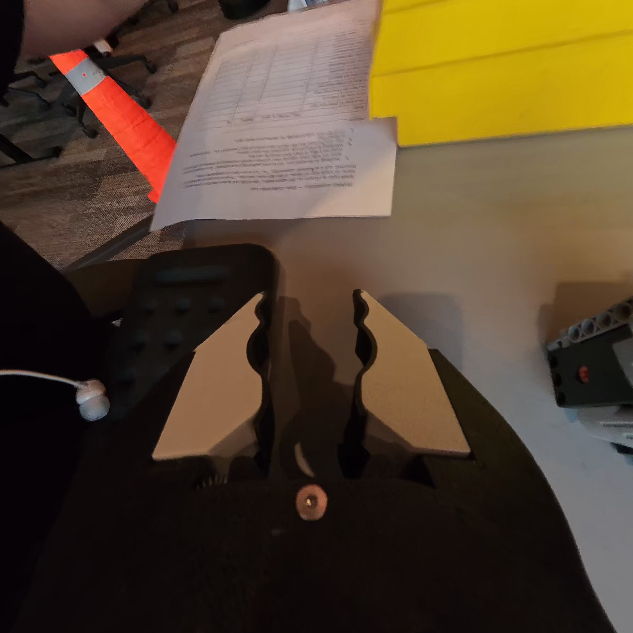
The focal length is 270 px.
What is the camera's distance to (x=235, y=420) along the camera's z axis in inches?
2.73

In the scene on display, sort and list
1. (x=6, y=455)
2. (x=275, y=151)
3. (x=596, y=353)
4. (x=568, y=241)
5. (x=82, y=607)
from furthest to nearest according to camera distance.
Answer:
1. (x=275, y=151)
2. (x=568, y=241)
3. (x=6, y=455)
4. (x=596, y=353)
5. (x=82, y=607)

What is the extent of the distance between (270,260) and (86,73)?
4.329 ft

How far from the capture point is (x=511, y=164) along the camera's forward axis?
172 millimetres

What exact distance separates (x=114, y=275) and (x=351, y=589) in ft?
1.335

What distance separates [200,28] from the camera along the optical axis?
1.924 metres

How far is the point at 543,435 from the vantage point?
120mm

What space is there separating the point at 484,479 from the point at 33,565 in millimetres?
206

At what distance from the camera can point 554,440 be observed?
118mm

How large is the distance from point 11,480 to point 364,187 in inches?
9.89

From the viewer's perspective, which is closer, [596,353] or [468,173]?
[596,353]

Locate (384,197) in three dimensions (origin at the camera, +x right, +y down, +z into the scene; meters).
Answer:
(0.046, -0.082, 0.184)

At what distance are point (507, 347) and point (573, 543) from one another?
0.340ft

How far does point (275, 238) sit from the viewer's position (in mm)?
192

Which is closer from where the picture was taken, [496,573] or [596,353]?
[496,573]

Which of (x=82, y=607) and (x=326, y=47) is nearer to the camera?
(x=82, y=607)

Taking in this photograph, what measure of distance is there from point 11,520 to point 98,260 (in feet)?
4.975

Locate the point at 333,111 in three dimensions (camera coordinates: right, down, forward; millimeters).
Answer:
(14, -173, 226)

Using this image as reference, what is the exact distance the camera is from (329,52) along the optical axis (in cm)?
25.7

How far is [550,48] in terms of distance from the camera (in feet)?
0.430

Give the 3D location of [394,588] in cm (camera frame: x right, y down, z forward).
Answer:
(1.2, 4.1, 4.1)

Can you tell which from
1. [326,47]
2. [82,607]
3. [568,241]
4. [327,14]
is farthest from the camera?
[327,14]

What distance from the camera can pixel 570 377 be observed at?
114 mm
